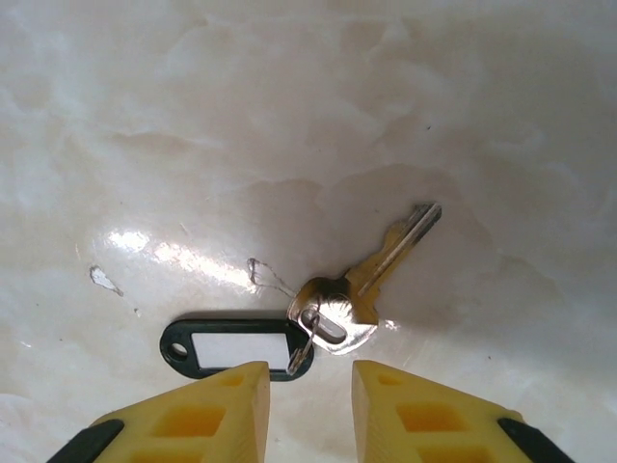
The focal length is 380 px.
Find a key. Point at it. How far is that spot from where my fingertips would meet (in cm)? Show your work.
Where the fingertips would meet: pixel (311, 378), depth ≈ 9.3 cm
Key: pixel (339, 303), depth ≈ 10.8 cm
Forward = object depth - fingertip depth = 10.8 - 9.3 = 1.5 cm
Right of the fingertips ≈ 0.8 cm
Down from the fingertips ≈ -1.6 cm
Distance = √(forward² + right² + down²) = √(1.5² + 0.8² + (-1.6)²) = 2.3 cm
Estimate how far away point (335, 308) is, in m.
0.11
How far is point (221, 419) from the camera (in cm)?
6.7
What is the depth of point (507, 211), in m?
0.10
